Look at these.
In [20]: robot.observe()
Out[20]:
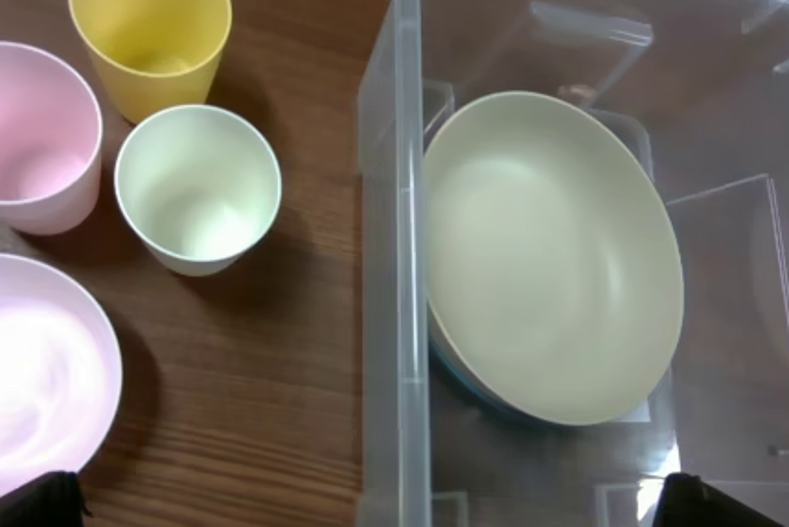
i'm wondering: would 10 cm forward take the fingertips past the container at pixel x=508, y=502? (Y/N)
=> N.
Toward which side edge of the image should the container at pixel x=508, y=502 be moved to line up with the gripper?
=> Left.
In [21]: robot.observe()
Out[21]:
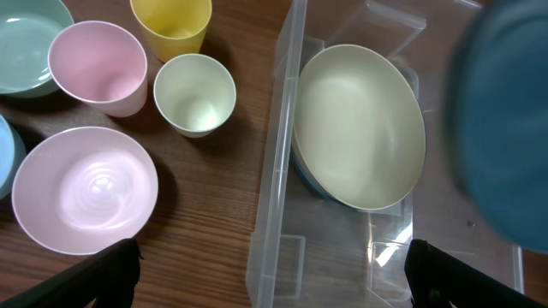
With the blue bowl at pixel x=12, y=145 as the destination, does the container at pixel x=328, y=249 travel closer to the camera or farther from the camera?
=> Closer.
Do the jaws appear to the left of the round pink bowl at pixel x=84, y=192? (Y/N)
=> N.
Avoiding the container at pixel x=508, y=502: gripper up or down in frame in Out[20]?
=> Up.
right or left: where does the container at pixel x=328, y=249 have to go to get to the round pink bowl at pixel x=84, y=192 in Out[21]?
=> Left.
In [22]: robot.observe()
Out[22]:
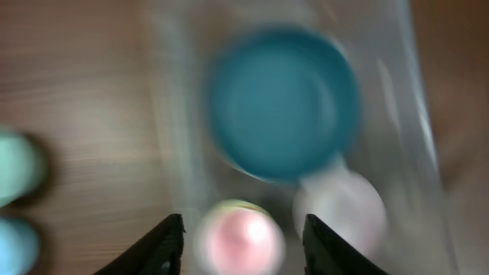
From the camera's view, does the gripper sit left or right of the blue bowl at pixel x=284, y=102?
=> Left.
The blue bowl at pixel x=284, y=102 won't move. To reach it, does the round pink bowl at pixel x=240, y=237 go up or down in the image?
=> Up.
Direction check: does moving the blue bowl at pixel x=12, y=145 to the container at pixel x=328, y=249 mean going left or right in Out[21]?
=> Right.
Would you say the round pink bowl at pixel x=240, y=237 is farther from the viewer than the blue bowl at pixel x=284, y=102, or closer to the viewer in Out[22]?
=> Closer.
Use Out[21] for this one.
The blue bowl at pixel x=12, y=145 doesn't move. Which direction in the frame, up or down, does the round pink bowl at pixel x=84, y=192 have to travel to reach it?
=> Up.
